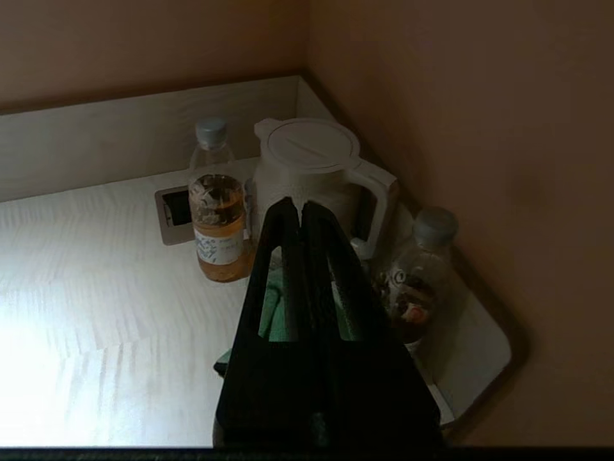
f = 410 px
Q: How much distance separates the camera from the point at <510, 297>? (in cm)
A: 38.0
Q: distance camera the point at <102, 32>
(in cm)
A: 54.0
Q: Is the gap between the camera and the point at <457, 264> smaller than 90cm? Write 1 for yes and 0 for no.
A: 1
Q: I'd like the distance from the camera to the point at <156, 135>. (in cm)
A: 65.3
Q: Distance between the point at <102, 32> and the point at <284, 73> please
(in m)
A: 0.280
